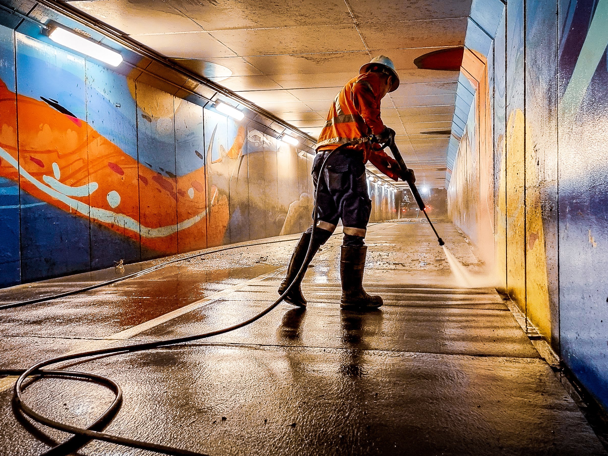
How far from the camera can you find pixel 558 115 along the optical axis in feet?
6.55

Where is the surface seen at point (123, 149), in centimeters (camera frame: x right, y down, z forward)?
(-269, -118, 717)

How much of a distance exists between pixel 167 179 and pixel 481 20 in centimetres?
562

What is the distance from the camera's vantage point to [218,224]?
401 inches

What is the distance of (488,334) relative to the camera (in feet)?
8.72

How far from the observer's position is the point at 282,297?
3.24m

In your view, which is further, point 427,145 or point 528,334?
point 427,145

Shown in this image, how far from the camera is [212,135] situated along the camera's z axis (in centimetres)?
994

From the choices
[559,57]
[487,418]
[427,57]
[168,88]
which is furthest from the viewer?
[168,88]

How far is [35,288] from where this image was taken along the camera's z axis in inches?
196

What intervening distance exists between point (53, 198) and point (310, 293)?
3.64 m

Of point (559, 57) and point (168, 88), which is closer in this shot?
point (559, 57)

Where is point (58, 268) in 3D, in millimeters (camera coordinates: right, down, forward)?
(-3007, 499, 5946)

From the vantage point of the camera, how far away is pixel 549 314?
7.69 ft

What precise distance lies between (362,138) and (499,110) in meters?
1.75

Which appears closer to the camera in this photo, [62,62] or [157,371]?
[157,371]

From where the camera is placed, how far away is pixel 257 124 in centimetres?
1211

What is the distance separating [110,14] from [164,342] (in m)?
4.60

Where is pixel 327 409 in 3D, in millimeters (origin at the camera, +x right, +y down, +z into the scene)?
(89, 666, 1705)

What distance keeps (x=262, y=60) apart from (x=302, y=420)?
6.54m

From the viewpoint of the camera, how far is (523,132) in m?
2.94

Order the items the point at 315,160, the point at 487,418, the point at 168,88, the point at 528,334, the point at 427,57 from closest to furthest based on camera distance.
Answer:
1. the point at 487,418
2. the point at 528,334
3. the point at 315,160
4. the point at 427,57
5. the point at 168,88

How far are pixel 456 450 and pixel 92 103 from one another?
6640 millimetres
